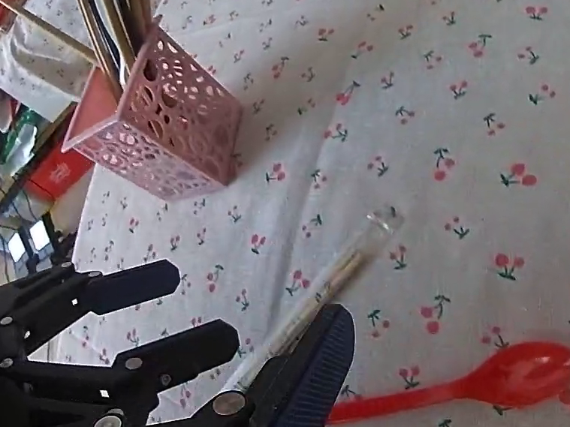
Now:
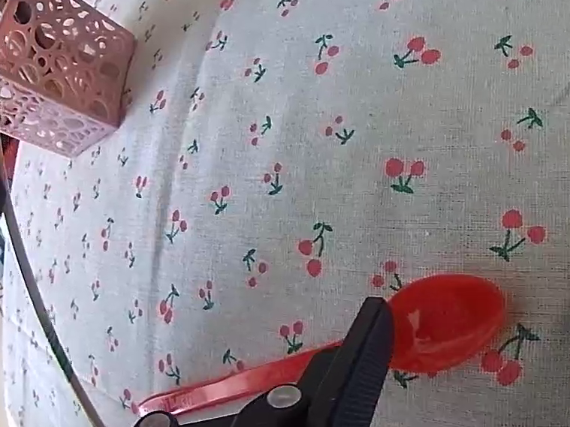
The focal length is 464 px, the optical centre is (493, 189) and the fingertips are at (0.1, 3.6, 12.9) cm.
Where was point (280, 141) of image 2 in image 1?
[404, 228]
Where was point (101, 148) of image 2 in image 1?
[206, 201]
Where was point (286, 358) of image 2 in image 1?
[403, 392]
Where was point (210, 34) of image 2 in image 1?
[328, 123]
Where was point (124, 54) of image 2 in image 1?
[233, 120]
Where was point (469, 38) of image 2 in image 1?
[558, 169]
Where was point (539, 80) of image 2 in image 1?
out of view
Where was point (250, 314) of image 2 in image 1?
[371, 358]
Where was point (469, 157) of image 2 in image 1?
[556, 257]
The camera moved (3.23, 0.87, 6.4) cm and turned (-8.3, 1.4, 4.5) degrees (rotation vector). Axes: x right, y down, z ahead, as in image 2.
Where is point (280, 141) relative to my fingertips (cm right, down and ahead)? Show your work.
Same point in image 1: (404, 228)
Lens distortion: too large to triangulate
Depth ≈ 16.4 cm
Right of the camera ≈ -8.1 cm
Down from the camera ≈ -1.9 cm
From the fingertips = (right, down, depth) - fingertips = (-8.1, -1.9, 16.4) - (0.1, 3.6, 12.9) = (-8.2, -5.5, 3.5) cm
Between the fingers? no
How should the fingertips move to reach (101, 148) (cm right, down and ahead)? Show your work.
Same point in image 1: (206, 201)
Lens distortion: too large to triangulate
Depth ≈ 20.1 cm
Right of the camera ≈ -23.2 cm
Down from the camera ≈ -2.4 cm
From the fingertips = (right, down, depth) - fingertips = (-23.2, -2.4, 20.1) - (0.1, 3.6, 12.9) = (-23.3, -6.0, 7.2) cm
Between the fingers? no
